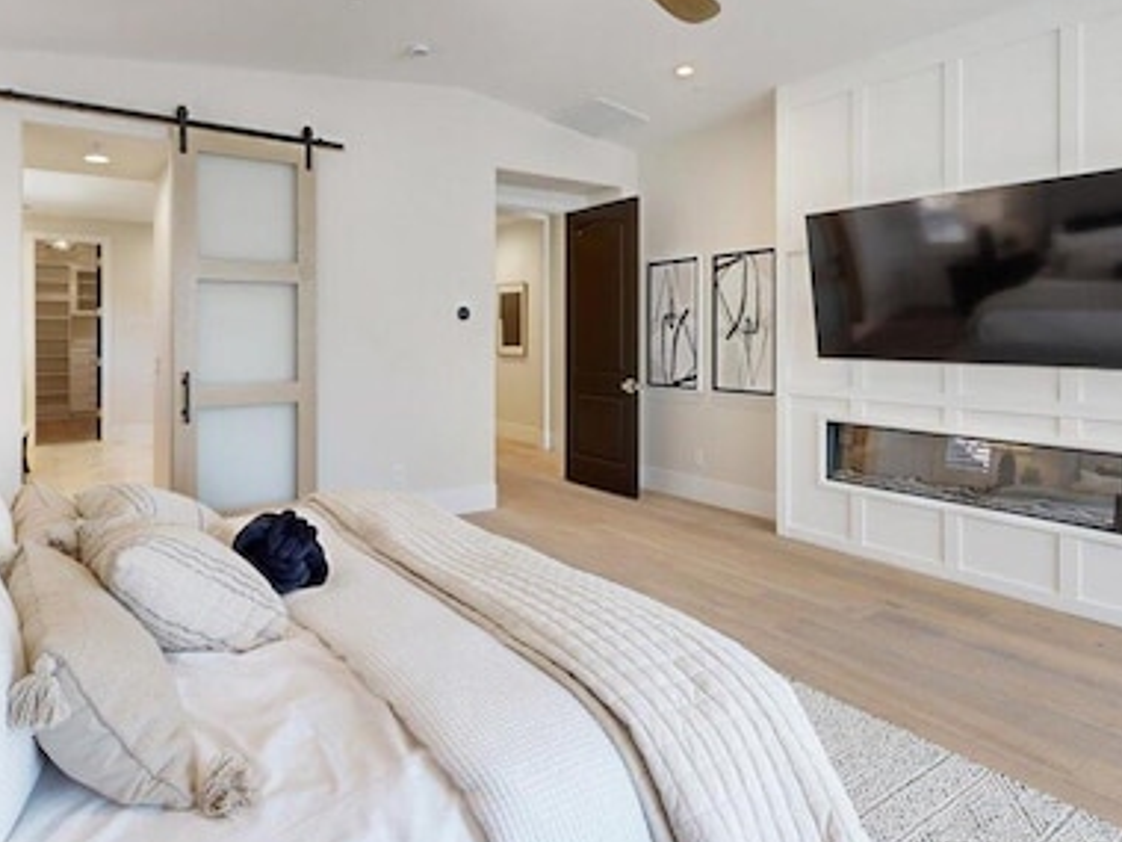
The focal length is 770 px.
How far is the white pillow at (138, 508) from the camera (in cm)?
216.2
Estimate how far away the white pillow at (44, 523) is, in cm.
207.8
